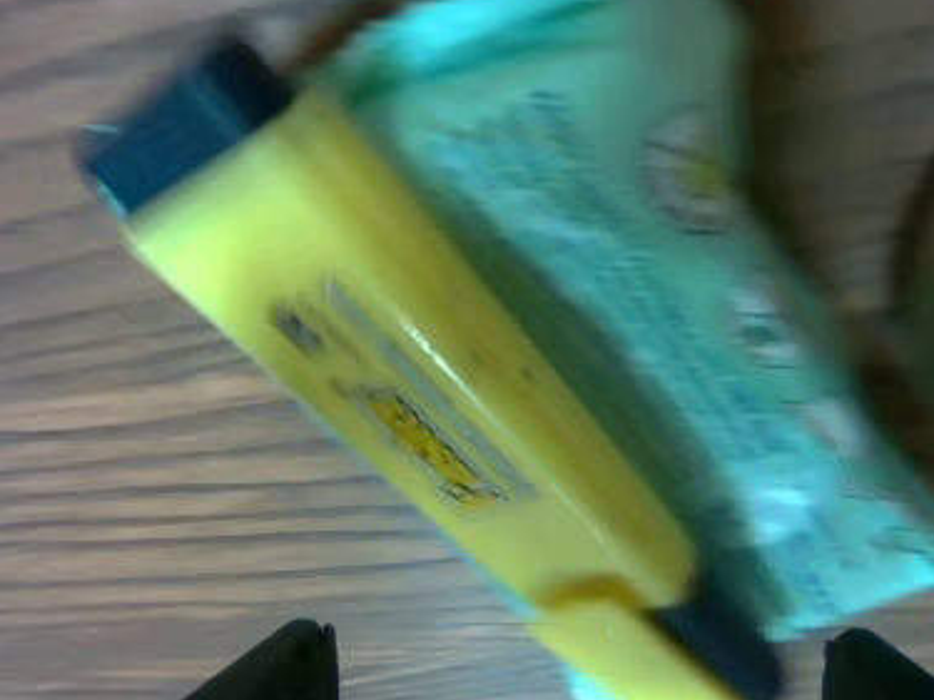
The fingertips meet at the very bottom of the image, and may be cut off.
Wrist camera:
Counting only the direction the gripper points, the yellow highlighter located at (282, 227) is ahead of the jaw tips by 10mm.
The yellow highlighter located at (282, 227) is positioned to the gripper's left.
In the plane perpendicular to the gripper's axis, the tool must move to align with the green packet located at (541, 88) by 5mm to the left and 63mm up.
